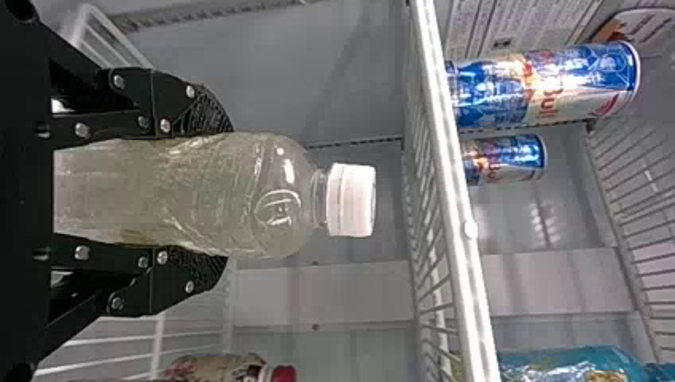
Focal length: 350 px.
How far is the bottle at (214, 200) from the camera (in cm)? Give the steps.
Actual size ~ 4.8 cm
Edge pixels: (213, 253), (216, 135)
Size in pixels = sqrt((216 - 213)**2 + (253 - 135)**2) = 118 px
Distance from the camera = focal length * actual size / size in pixels = 350 * 4.8 / 118 = 14.2 cm
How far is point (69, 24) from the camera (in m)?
0.295
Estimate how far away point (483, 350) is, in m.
0.158
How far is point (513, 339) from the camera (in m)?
0.467
